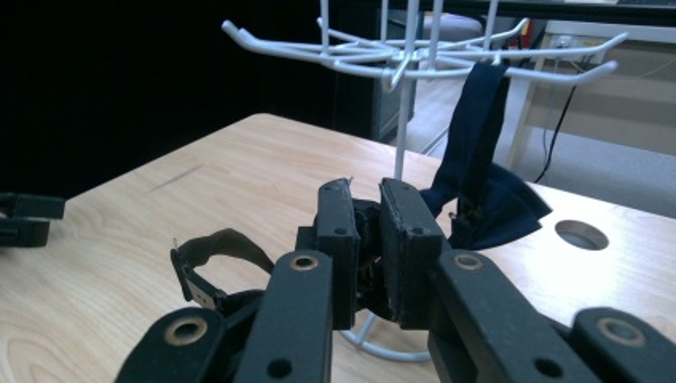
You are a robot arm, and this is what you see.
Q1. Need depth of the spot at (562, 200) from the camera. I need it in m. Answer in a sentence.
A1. From the lens, the spot at (562, 200) is about 0.421m away.

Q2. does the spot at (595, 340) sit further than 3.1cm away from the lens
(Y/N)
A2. Y

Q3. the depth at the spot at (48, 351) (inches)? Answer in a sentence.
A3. The spot at (48, 351) lies at roughly 10.5in from the camera.

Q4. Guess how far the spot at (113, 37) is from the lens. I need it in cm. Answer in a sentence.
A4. The spot at (113, 37) sits 98.5cm from the camera.

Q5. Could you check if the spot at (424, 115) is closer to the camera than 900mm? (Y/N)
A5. N

